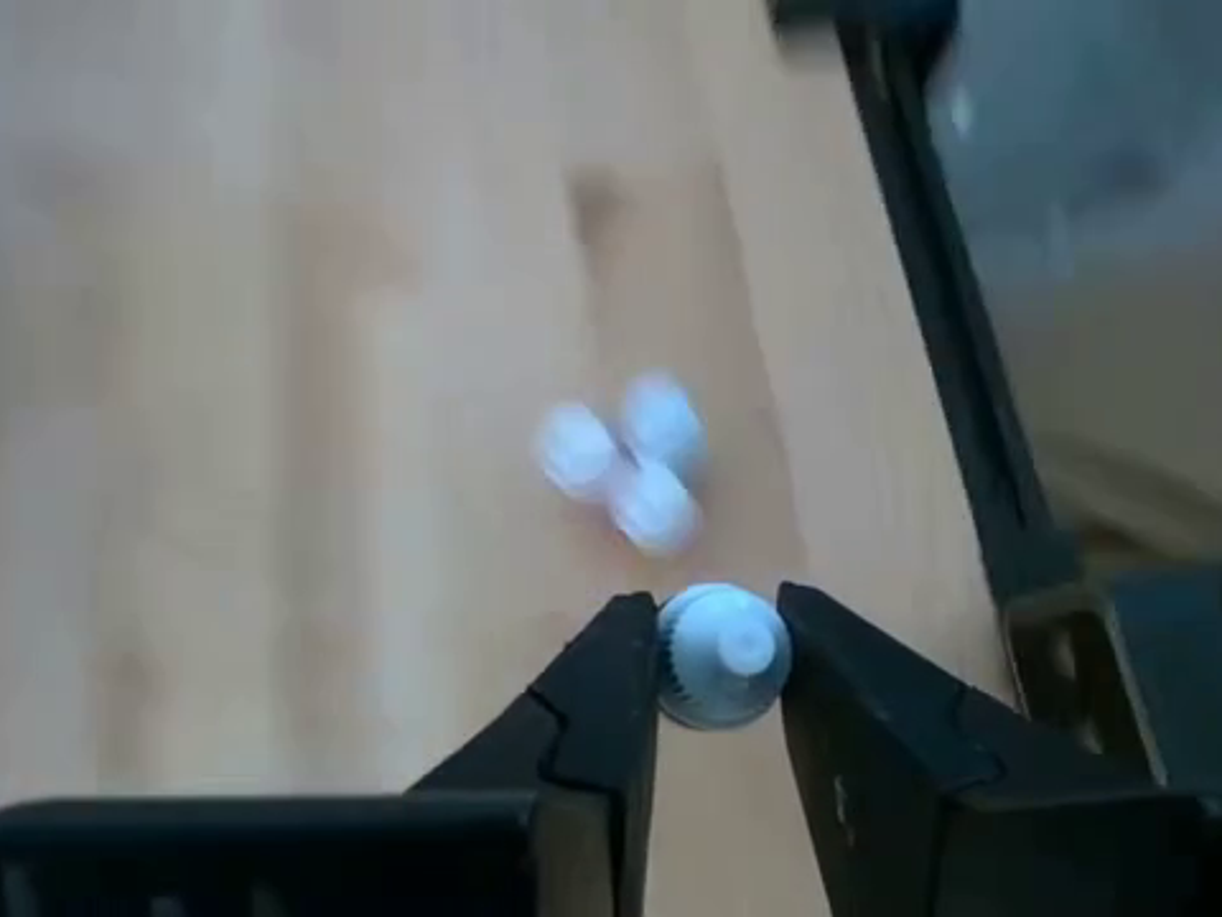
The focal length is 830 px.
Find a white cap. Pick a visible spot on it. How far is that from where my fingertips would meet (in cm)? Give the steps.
Where the fingertips would meet: pixel (709, 611), depth ≈ 11.0 cm
White cap: pixel (724, 638), depth ≈ 9.3 cm
Ahead = object depth - fingertip depth = 9.3 - 11.0 = -1.7 cm
Right of the fingertips ≈ 0.0 cm
Down from the fingertips ≈ 0.0 cm
Distance = √(ahead² + right² + down²) = √((-1.7)² + 0.0² + 0.0²) = 1.7 cm
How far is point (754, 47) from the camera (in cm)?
25.3
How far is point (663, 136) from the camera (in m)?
0.246
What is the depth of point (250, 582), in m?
0.216
